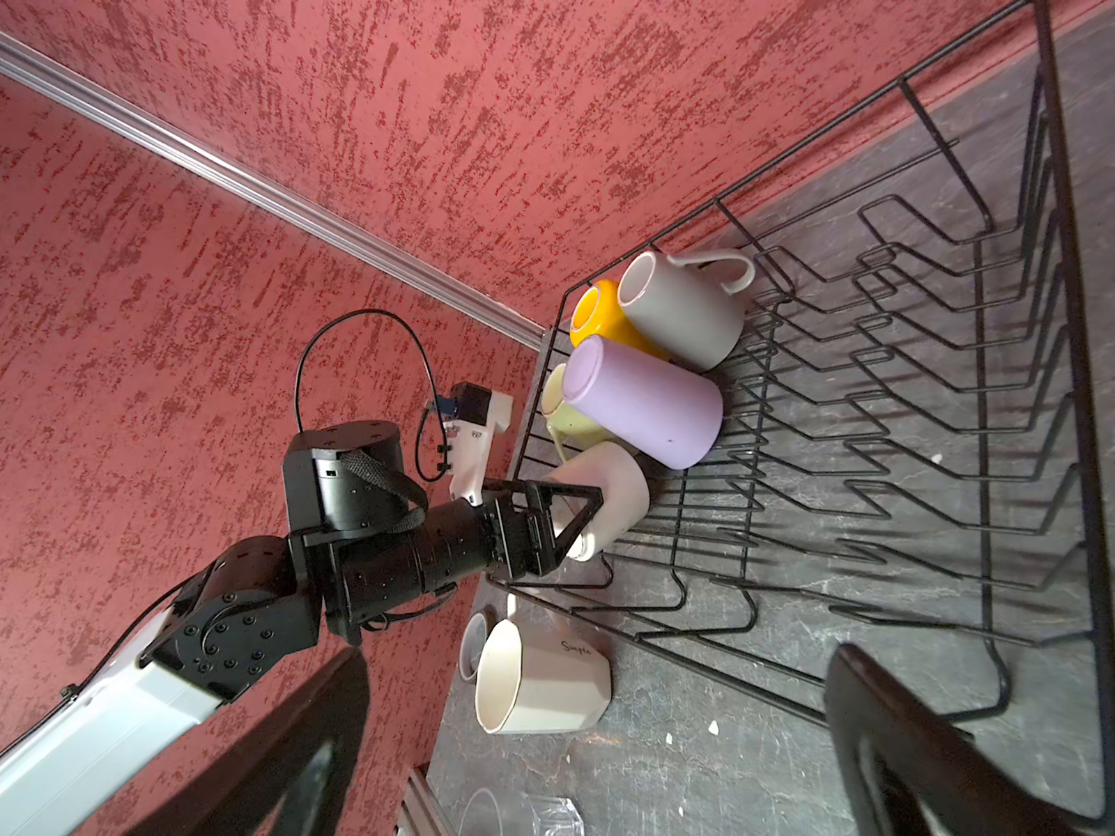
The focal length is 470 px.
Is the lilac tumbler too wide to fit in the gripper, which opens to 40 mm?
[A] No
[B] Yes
[B] Yes

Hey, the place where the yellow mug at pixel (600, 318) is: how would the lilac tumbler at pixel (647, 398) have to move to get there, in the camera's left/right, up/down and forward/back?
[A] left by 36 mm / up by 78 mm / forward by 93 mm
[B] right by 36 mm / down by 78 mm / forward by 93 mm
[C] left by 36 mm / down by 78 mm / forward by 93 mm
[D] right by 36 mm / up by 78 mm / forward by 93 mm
[A] left by 36 mm / up by 78 mm / forward by 93 mm

